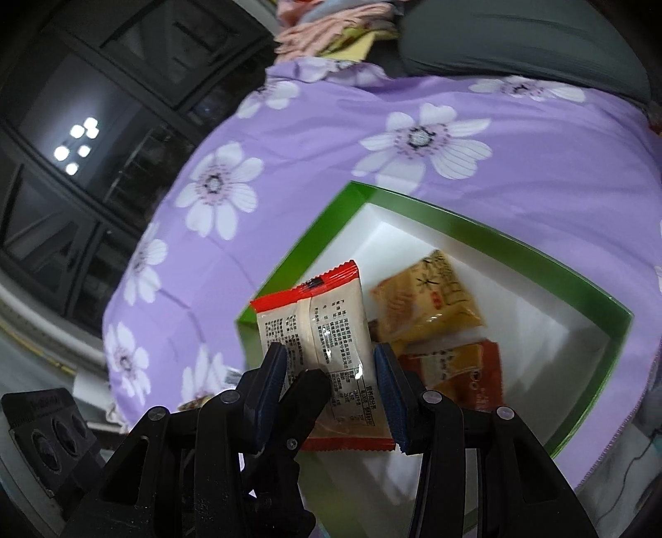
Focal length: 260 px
Can you tell how far the point at column 276, row 450 is from the camera? (in cm)
7.9
What distance is there between the yellow packet at column 426, row 301 and the point at column 452, row 158? (in cm)
22.7
What is the Euclidean distance between the point at column 347, row 208 and the point at column 540, row 263? (in cm)
19.9
